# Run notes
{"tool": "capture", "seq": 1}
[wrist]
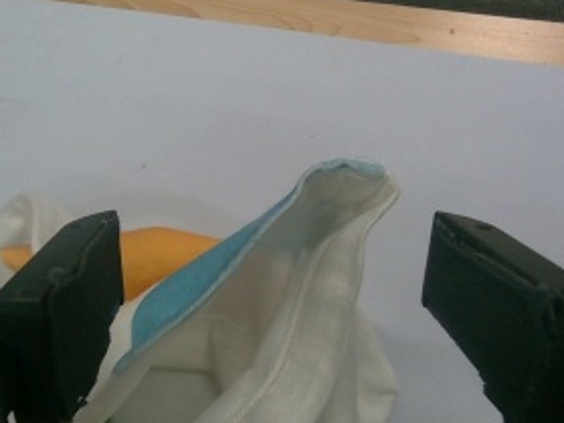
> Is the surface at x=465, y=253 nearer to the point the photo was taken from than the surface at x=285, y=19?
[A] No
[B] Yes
[B]
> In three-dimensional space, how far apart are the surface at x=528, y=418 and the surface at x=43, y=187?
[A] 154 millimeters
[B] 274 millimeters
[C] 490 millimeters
[B]
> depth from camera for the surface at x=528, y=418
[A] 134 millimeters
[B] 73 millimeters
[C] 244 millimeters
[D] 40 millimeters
[B]
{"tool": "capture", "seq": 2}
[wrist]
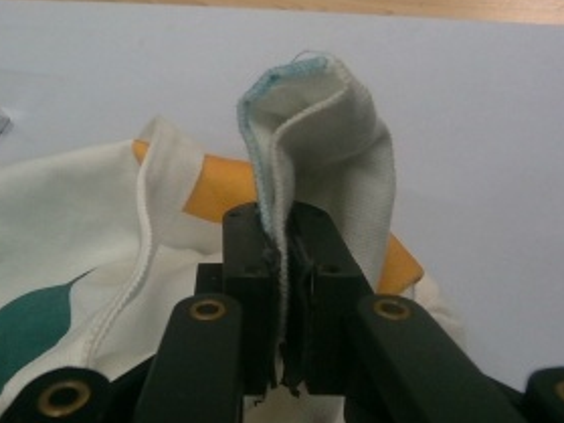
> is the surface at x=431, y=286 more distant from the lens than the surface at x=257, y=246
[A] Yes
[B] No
[A]
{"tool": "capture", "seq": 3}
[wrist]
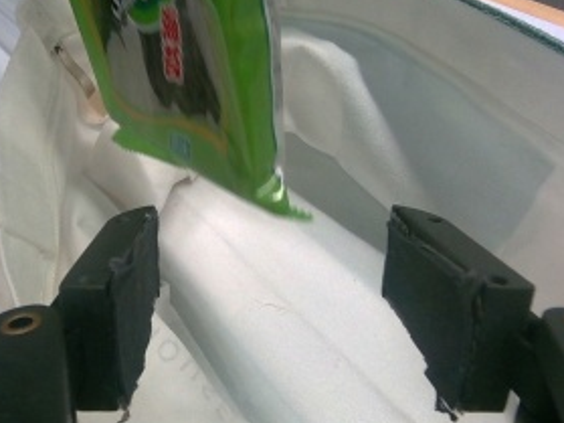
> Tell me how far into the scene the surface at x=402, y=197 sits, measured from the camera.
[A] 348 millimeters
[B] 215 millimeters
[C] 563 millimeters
[B]
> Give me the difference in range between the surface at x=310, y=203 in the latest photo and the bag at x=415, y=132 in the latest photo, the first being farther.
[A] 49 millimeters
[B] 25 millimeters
[A]
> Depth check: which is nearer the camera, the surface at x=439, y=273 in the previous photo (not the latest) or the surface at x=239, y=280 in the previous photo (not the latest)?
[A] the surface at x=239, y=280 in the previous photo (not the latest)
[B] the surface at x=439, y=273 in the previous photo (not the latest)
[A]
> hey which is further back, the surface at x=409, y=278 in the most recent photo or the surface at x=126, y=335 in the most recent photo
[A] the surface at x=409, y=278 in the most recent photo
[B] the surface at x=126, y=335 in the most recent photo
[A]
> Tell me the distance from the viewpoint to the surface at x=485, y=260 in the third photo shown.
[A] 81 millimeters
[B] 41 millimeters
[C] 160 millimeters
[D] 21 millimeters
[A]
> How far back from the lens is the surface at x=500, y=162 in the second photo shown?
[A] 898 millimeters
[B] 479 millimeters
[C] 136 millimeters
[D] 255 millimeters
[D]
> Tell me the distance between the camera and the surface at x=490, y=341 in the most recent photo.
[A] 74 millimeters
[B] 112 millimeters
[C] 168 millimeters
[A]
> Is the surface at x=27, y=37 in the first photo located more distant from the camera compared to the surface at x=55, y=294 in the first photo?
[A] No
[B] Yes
[B]
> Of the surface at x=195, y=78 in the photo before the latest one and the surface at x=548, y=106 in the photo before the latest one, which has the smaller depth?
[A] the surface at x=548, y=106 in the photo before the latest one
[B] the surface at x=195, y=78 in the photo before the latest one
[A]
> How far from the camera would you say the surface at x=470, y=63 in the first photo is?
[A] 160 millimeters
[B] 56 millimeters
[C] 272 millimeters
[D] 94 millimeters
[C]
